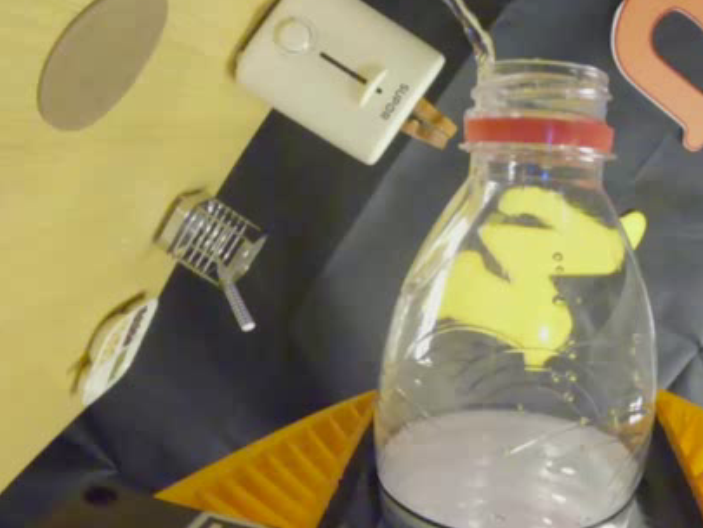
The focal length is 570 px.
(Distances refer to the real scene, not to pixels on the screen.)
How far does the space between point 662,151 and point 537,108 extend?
89.4 centimetres

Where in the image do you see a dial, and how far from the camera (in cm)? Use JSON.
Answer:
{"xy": [295, 35], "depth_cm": 41.1}

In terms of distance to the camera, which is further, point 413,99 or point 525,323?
point 413,99

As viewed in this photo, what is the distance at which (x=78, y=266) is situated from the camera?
42.1 cm

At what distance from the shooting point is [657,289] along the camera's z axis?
0.94m

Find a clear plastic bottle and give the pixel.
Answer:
(514, 344)

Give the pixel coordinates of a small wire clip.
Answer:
(214, 240)

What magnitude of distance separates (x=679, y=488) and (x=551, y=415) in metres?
0.03

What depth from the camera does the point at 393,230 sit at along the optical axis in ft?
2.79

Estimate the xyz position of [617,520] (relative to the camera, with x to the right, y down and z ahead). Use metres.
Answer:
(0.049, 0.064, 0.099)

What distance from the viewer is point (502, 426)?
0.10 m

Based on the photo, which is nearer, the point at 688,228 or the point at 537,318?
the point at 537,318

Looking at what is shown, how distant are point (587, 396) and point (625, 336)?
0.60 inches

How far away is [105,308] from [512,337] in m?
0.55

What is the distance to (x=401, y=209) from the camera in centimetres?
83.8

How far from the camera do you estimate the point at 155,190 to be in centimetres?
49.3

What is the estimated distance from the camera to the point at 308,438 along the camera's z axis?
0.12m

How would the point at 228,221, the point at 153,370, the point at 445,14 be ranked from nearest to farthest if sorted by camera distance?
1. the point at 228,221
2. the point at 445,14
3. the point at 153,370

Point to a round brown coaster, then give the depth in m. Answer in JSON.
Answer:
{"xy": [101, 54], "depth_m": 0.250}

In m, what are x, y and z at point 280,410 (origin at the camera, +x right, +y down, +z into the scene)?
(-0.138, 0.298, 0.986)

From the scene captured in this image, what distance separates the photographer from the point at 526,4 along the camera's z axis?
73.1cm
